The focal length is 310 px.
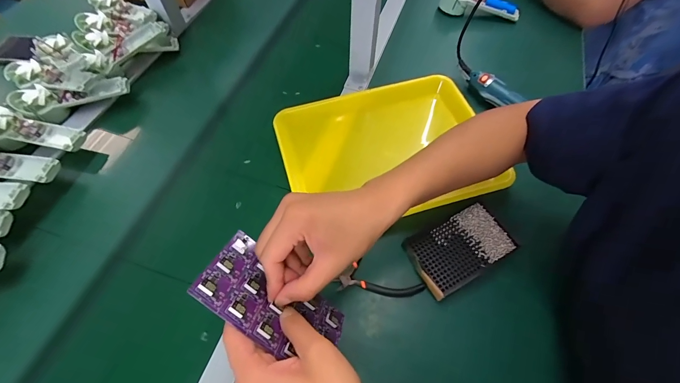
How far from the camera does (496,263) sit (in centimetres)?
41.7

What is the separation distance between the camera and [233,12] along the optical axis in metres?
0.619

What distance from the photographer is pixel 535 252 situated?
402mm

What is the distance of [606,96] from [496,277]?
0.774 ft

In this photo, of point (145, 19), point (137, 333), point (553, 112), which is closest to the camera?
point (553, 112)

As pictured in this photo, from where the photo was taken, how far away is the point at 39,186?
470 mm

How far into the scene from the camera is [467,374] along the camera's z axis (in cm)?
37.4

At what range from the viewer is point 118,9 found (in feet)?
2.110

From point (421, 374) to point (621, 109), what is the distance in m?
0.350

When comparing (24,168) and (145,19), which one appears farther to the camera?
(145,19)

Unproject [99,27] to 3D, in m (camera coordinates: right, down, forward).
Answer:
(-0.487, -0.331, 0.631)

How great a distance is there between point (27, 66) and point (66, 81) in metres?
0.074

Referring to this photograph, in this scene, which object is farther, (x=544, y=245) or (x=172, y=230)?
(x=172, y=230)

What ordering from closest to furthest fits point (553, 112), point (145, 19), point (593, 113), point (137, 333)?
point (593, 113) → point (553, 112) → point (137, 333) → point (145, 19)

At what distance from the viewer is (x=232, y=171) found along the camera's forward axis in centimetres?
52.2

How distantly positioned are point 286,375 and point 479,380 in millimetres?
265

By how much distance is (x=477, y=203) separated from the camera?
459mm

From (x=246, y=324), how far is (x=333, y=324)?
9.2 cm

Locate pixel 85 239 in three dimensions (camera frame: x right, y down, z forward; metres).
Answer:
(-0.379, 0.071, 0.465)

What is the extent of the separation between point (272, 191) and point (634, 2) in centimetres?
85.5

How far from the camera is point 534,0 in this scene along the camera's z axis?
25.67 inches

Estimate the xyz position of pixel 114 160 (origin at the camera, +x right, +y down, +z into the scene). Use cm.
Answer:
(-38.5, -5.3, 53.1)

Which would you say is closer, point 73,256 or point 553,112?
point 553,112
